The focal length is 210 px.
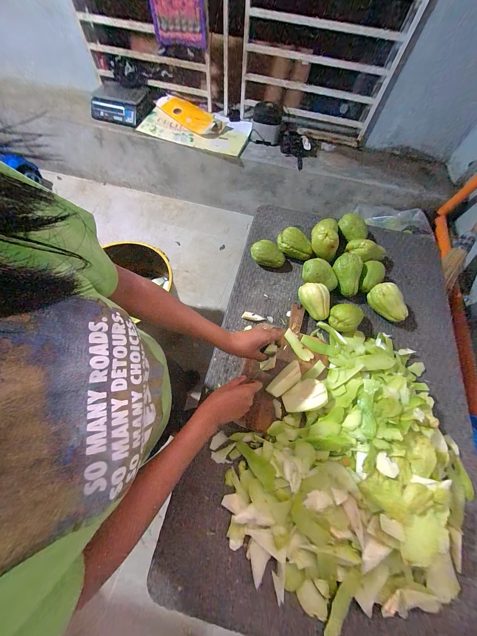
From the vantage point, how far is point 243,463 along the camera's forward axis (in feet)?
1.69

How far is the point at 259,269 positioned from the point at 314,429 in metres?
0.52

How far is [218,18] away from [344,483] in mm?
2252

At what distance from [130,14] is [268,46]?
820 mm

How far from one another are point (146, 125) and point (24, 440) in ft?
6.39

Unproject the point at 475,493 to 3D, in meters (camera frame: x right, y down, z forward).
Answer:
(0.566, 0.418, 0.503)

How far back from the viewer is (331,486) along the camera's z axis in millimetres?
448

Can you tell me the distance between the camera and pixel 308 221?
32.69 inches

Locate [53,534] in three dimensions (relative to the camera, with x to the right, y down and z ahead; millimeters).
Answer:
(-131, 153, 148)

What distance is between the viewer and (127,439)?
0.662ft

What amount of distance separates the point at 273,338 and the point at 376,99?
180.2 centimetres

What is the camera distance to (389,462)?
17.38 inches

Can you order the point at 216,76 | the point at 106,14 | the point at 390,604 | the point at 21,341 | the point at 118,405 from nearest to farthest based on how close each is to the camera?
the point at 21,341 < the point at 118,405 < the point at 390,604 < the point at 106,14 < the point at 216,76

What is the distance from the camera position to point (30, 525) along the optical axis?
14.0 cm

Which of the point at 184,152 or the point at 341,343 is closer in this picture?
the point at 341,343

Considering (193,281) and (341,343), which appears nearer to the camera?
(341,343)

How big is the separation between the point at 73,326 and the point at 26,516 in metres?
0.14

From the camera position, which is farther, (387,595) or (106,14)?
(106,14)

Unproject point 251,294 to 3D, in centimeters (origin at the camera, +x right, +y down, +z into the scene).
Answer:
(4.5, -8.1, 71.6)

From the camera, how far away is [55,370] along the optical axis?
0.17 metres

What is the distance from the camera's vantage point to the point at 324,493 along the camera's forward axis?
17.52 inches

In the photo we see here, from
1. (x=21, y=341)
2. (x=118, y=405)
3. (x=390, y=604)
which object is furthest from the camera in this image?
(x=390, y=604)

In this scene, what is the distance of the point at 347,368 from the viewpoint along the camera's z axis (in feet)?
1.91
